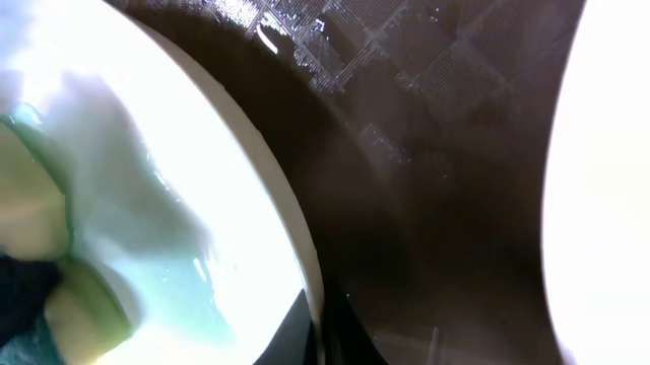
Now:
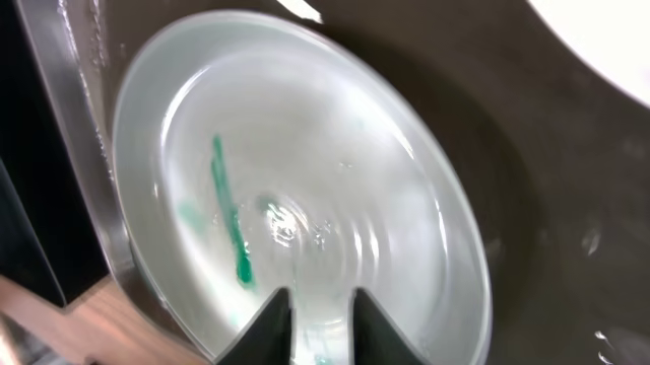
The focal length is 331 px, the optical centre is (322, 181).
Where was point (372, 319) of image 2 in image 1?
on the gripper
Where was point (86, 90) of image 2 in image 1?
hidden
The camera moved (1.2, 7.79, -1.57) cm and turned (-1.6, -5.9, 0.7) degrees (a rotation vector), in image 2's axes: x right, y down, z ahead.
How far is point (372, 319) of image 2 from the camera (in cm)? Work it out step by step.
Same point in image 1: it moves with the camera, so can't triangulate
Depth by eye ≈ 7.1 cm
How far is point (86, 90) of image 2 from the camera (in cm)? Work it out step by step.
Same point in image 1: hidden, so can't triangulate
Depth by eye ≈ 20.2 cm
